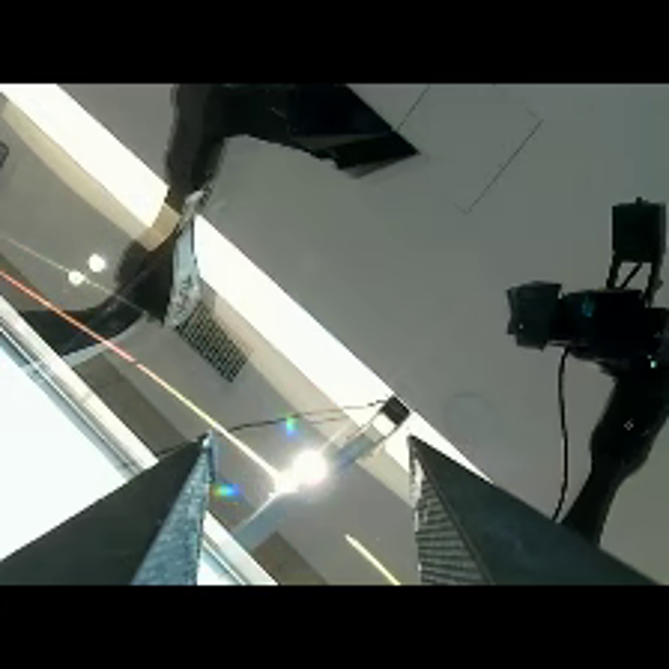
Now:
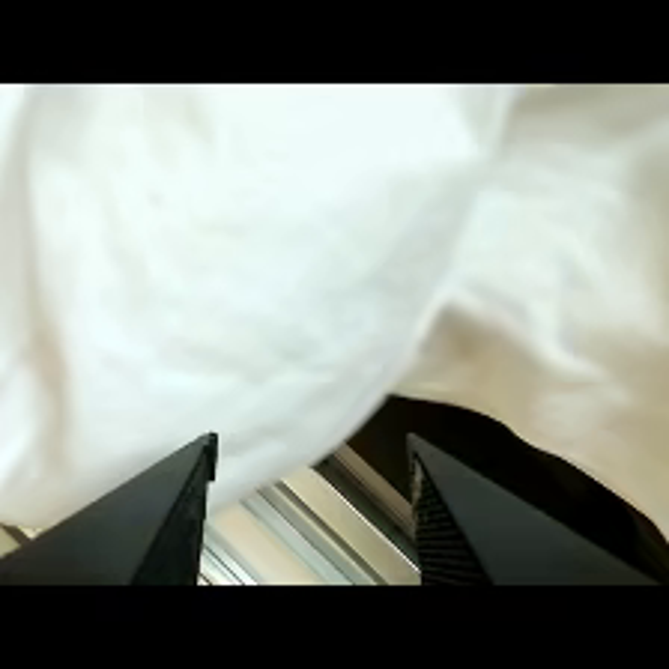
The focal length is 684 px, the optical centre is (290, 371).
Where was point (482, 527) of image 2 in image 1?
on the gripper
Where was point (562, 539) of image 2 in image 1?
on the gripper
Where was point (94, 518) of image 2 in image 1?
on the gripper
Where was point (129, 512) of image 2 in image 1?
on the gripper
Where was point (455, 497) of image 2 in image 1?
on the gripper
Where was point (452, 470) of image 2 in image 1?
on the gripper
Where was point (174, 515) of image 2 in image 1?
on the gripper
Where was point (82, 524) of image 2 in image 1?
on the gripper
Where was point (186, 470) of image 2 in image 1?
on the gripper
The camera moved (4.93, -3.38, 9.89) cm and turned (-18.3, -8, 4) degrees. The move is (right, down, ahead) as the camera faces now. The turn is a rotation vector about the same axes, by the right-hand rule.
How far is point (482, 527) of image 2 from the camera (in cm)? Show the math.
Same point in image 1: it moves with the camera, so can't triangulate
Depth ≈ 12.0 cm
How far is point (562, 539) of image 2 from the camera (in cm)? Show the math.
Same point in image 1: it moves with the camera, so can't triangulate
Depth ≈ 11.3 cm
